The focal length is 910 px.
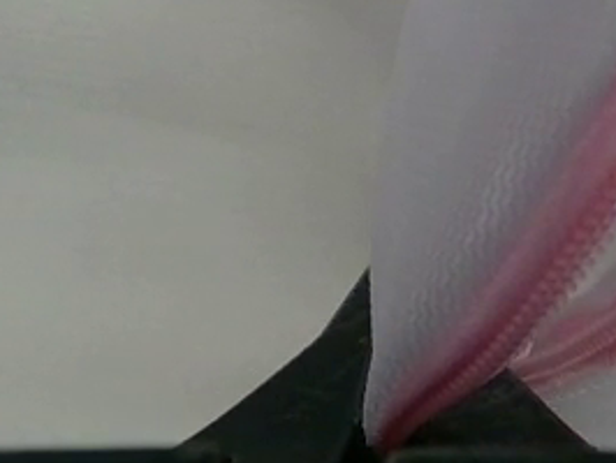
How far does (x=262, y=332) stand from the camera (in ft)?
0.938

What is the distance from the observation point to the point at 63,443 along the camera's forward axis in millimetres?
319

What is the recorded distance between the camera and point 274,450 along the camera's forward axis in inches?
3.06

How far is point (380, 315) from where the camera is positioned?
0.117m

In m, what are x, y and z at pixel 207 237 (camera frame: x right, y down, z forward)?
(-0.027, 0.001, 0.263)

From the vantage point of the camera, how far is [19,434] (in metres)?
0.316

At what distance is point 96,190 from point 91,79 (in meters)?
0.034

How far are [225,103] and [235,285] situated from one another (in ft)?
0.205

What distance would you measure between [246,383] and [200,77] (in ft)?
0.367

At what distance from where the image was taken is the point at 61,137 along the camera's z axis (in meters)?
0.242

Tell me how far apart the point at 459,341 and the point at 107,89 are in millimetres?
152

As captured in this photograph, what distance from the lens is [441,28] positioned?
0.686ft

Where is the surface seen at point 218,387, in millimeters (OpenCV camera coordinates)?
(-28, 50, 302)

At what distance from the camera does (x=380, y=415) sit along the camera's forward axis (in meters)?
0.086

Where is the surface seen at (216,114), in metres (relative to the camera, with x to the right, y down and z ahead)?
(-0.023, -0.030, 0.238)

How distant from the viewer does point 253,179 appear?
0.821ft

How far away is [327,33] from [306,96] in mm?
18
